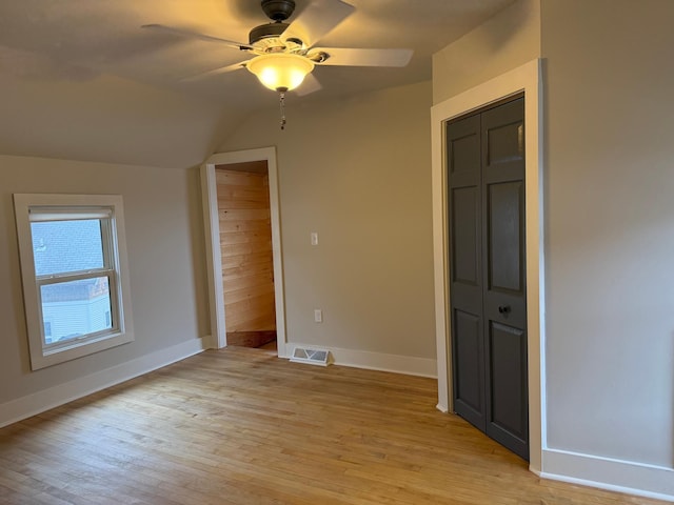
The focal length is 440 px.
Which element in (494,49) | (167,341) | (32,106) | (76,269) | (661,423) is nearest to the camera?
(661,423)

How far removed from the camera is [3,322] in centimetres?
305

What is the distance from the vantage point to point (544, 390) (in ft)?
7.19

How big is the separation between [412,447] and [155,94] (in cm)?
303

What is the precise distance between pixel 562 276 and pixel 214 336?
3634 mm

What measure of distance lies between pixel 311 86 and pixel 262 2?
29.2 inches

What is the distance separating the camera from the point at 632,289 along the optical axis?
1983 millimetres

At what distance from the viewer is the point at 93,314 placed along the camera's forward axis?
12.2 feet

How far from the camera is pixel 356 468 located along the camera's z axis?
236 centimetres

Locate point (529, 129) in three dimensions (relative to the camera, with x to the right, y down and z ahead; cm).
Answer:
(94, -60, 214)

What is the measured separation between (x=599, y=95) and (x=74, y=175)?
3.61m

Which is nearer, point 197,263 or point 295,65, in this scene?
point 295,65

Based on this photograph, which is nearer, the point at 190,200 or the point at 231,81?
the point at 231,81

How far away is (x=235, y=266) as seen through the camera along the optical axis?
508 cm

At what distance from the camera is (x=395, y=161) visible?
3.60 meters

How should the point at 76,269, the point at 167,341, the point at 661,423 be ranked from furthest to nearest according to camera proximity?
the point at 167,341
the point at 76,269
the point at 661,423

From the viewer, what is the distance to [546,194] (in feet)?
6.96

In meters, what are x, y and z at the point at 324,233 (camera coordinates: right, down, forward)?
(-0.11, -0.18, 4.00)

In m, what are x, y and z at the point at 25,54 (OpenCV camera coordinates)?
(-1.72, -1.10, 2.42)

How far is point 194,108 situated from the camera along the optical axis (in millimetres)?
3684

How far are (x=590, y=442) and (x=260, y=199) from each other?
14.2 ft

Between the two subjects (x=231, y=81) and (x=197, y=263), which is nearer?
(x=231, y=81)

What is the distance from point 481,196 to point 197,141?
2782mm
